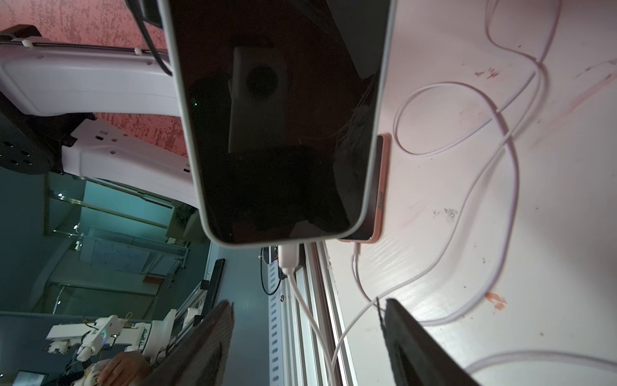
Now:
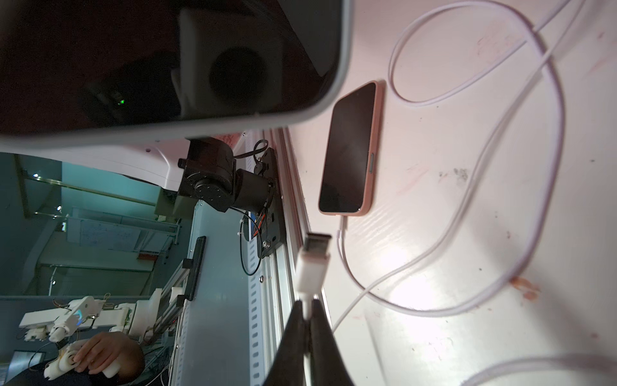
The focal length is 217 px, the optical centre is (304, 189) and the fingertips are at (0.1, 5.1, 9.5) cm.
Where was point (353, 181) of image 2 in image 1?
[366, 213]
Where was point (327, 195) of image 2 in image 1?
[344, 225]
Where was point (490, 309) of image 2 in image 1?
[472, 318]
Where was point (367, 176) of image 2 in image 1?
[376, 211]
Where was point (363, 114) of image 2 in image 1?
[374, 161]
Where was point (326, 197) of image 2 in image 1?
[344, 227]
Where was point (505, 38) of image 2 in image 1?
[478, 114]
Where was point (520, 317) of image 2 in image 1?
[492, 323]
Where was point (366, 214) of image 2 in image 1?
[376, 242]
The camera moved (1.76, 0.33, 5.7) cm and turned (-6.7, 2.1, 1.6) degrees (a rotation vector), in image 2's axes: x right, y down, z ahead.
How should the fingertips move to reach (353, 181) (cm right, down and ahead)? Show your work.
In image 1: (366, 213)
Lens distortion: small
Without the rotation = (366, 213) rotated by (6.7, -2.1, -1.6) degrees = (357, 186)
Shift in y = 186 - 181 = 5 px, too small to triangulate
Depth by eye ≈ 23.5 cm
Right of the camera = (x - centre x) * depth / focal length = (353 - 304) * 23.5 / 217 = 5.3 cm
Down from the camera = (y - centre y) * depth / focal length = (181 - 189) * 23.5 / 217 = -0.9 cm
From the fingertips = (right, down, depth) - fingertips = (5.3, -0.9, 23.5) - (0.1, 5.1, 9.5) = (5.2, -6.0, 14.0) cm
Between the fingers? no
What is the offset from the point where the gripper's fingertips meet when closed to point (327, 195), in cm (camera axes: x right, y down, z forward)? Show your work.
In image 1: (344, 225)
Lens distortion: small
Without the rotation = (344, 225) rotated by (6.7, -2.1, -1.6) degrees = (336, 198)
Shift in x = 336 - 327 = 9 px, too small to triangulate
Depth by eye ≈ 26.2 cm
Right of the camera = (x - centre x) * depth / focal length = (327 - 304) * 26.2 / 217 = 2.8 cm
Down from the camera = (y - centre y) * depth / focal length = (195 - 189) * 26.2 / 217 = 0.7 cm
From the fingertips = (right, down, depth) - fingertips = (2.8, 0.7, 26.2) - (0.1, 5.1, 9.5) = (2.7, -4.4, 16.7) cm
Between the fingers? no
